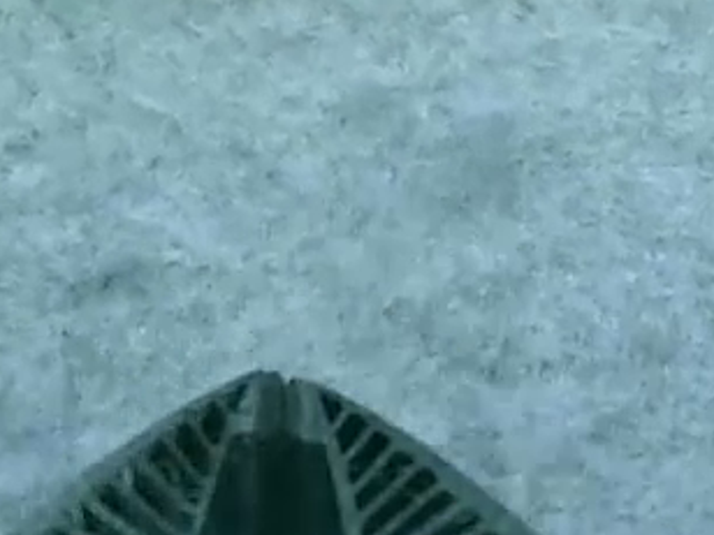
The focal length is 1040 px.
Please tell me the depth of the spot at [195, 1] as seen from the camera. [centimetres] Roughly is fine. Depth: 23 centimetres.
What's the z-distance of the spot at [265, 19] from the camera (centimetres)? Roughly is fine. The depth is 22 centimetres.
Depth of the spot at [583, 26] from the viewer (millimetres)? It's about 224 millimetres away.
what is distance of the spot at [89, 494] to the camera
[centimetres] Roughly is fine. It's about 10 centimetres away.
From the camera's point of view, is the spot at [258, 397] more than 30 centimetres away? No.
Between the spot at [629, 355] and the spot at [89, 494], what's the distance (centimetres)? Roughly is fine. roughly 11 centimetres
